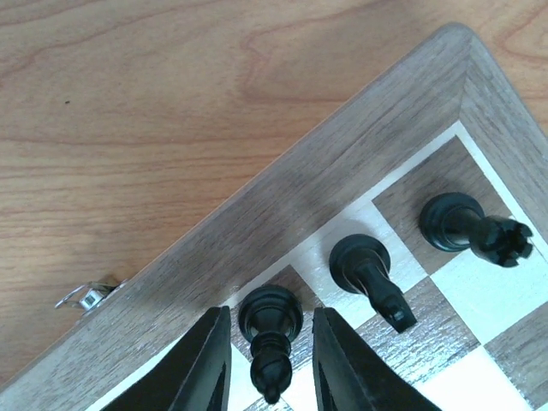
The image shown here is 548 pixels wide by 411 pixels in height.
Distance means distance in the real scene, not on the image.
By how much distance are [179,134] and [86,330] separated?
72 mm

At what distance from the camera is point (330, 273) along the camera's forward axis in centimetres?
10.0

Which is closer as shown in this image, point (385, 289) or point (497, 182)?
point (385, 289)

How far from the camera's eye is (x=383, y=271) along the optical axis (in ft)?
0.27

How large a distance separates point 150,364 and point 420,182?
0.332ft

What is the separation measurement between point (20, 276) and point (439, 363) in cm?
15.5

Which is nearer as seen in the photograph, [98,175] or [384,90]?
[384,90]

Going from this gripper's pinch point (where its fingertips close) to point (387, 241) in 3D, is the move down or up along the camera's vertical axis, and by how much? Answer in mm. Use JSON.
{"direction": "up", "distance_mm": 24}

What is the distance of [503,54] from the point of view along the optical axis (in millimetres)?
116

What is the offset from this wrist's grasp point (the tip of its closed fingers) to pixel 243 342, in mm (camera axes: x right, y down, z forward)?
(-9, 8, 11)

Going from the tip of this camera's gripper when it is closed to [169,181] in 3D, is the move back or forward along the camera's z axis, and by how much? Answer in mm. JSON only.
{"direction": "forward", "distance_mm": 28}

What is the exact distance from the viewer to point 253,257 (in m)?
0.10

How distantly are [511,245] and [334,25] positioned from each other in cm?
8.8

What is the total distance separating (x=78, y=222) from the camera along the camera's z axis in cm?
12.5

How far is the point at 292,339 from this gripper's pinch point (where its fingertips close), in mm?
8

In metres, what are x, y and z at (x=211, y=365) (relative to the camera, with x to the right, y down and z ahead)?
(-0.013, 0.036, 0.075)

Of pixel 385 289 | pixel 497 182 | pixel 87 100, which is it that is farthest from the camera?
pixel 87 100

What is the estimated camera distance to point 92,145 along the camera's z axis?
121mm

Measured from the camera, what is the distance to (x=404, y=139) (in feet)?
0.32

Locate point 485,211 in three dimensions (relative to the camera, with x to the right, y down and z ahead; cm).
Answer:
(6.4, 0.1, 9.9)

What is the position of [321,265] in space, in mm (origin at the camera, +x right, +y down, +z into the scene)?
(15, 18, 102)

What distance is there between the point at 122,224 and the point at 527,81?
0.15 m

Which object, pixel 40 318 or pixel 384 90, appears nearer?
pixel 384 90

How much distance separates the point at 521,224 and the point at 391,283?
0.101 ft

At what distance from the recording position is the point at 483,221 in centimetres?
7.7

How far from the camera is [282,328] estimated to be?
91 millimetres

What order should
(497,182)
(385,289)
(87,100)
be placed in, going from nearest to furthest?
1. (385,289)
2. (497,182)
3. (87,100)
